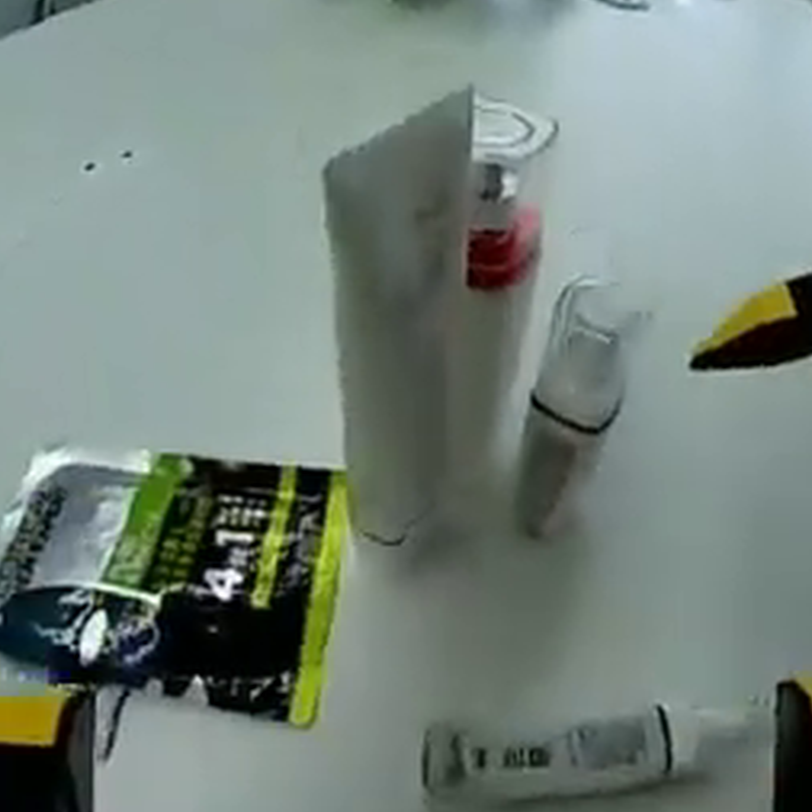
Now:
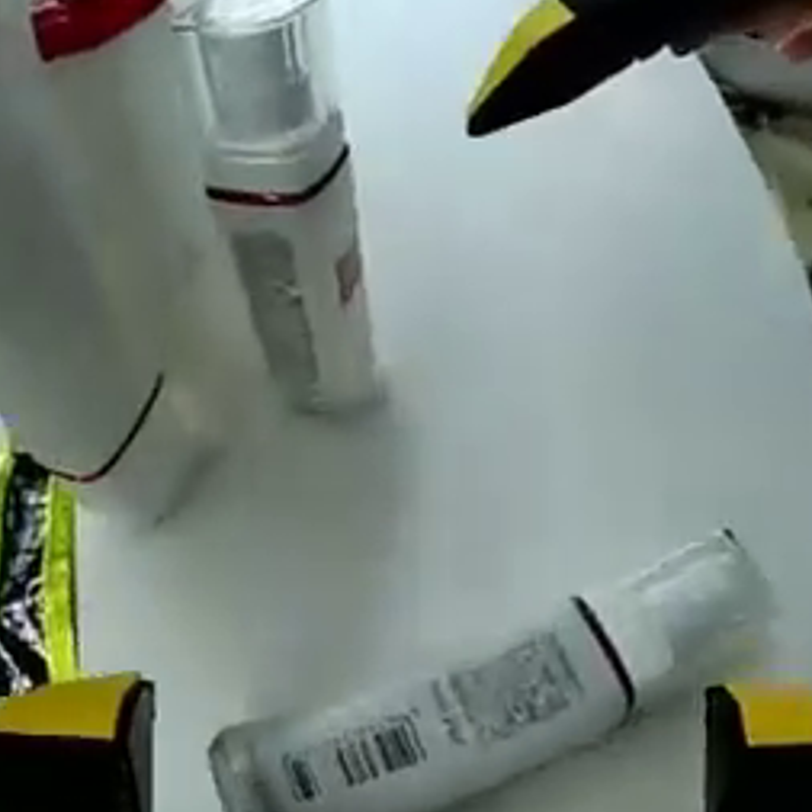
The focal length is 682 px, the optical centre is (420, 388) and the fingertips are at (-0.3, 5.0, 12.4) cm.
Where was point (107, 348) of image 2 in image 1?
[440, 465]
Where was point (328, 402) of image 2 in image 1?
[545, 530]
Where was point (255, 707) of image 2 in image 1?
[443, 710]
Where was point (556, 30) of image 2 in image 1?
[779, 319]
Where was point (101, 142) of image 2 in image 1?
[476, 344]
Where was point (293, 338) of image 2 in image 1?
[545, 493]
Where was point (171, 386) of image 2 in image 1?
[452, 491]
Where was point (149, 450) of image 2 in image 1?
[426, 531]
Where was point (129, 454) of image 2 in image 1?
[413, 529]
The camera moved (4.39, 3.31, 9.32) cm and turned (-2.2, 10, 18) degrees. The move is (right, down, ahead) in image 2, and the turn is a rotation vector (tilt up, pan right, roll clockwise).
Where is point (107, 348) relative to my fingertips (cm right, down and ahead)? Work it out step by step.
Same point in image 1: (440, 465)
Lens distortion: too large to triangulate
Estimated depth ≈ 14.6 cm
Right of the camera ≈ -7.3 cm
Down from the camera ≈ -0.9 cm
From the fingertips = (right, down, depth) - fingertips = (-7.3, -0.9, 14.6) - (-0.3, 5.0, 12.4) = (-7.0, -5.9, 2.2) cm
Between the fingers? no
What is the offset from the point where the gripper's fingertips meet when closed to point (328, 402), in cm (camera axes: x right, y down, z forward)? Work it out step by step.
Same point in image 1: (545, 530)
Lens distortion: small
Without the rotation = (545, 530) rotated by (2.2, -10, -18) degrees = (459, 475)
Disparity in x = 459 - 328 = 131 px
Pixels from centre = 459 - 420 = 39 px
Depth = (focal length × move right - pixels from centre × move ahead) / disparity = (682 × 4.39 - 39 × 9.32) / 131 = (2993.98 - 363.48) / 131 = 2630.5 / 131 = 20.1 cm
Right of the camera = (x - centre x) × depth / focal length = (328 - 420) × 20.1 / 682 = -2.7 cm
Down from the camera = (y - centre y) × depth / focal length = (402 - 388) × 20.1 / 682 = 0.4 cm
From the fingertips = (right, down, depth) - fingertips = (-2.7, 0.4, 20.1) - (-0.3, 5.0, 12.4) = (-2.4, -4.6, 7.7) cm
Between the fingers? no
